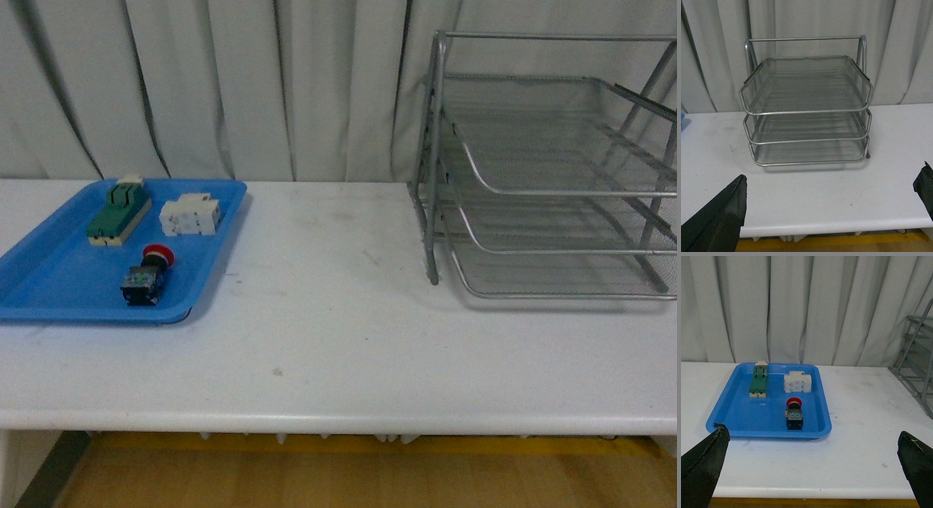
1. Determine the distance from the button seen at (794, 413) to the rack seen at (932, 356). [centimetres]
36.6 cm
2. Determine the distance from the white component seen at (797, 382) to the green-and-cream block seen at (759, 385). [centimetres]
10.3 cm
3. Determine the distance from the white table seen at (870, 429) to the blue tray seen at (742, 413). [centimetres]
30.2 cm
